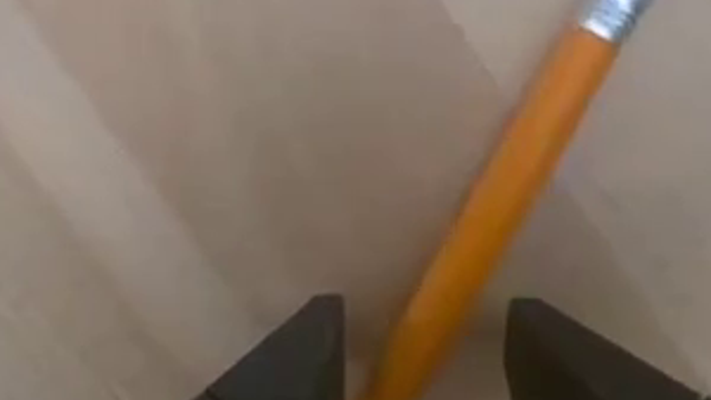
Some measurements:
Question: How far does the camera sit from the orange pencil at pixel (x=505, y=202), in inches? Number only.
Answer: 4.0

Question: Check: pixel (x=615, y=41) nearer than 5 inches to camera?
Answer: yes

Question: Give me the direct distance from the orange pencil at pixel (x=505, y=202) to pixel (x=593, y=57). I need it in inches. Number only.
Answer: 0.9

